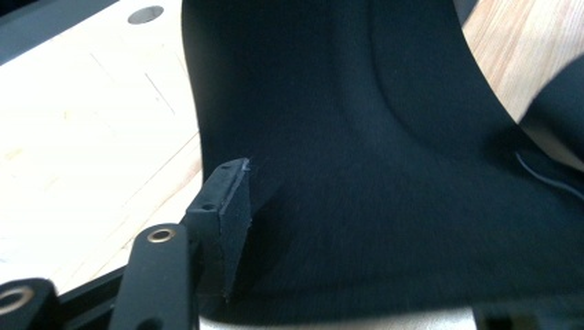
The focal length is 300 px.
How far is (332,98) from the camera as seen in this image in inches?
7.72

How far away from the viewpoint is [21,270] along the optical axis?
0.16 metres

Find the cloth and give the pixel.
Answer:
(386, 171)

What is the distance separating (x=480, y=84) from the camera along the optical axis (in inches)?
7.64

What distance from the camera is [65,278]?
0.546ft
